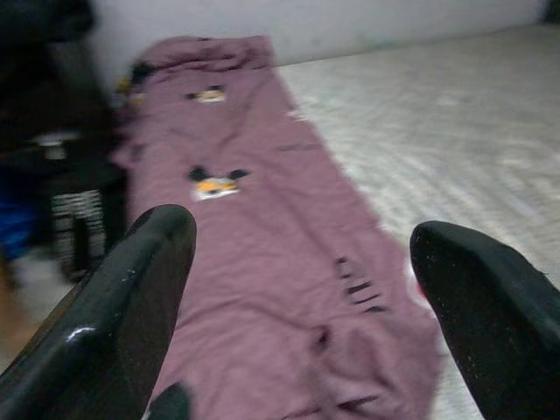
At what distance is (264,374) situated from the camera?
405 millimetres

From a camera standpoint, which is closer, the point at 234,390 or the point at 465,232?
the point at 465,232

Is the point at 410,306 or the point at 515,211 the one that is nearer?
the point at 410,306

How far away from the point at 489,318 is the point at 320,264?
0.478 m

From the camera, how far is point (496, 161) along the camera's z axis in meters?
0.760

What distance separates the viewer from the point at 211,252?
1.912 feet

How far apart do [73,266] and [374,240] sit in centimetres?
87.4

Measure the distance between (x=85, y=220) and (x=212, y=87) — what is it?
0.553 meters

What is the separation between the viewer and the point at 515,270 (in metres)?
0.068

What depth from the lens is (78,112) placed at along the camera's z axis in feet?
3.112

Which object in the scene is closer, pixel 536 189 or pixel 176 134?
pixel 536 189

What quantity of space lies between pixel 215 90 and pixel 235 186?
20.53 inches

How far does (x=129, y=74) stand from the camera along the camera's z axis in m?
1.194

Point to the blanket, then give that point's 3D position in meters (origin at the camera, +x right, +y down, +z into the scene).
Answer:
[262,227], at (-0.033, 0.035, 0.623)

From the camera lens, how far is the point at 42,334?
5.7 centimetres

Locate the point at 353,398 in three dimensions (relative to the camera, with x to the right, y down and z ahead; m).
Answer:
(0.064, 0.167, 0.309)

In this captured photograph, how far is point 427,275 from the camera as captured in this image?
9.5 centimetres

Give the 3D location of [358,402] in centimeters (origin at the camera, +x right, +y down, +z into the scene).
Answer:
(6.8, 17.1, 31.0)
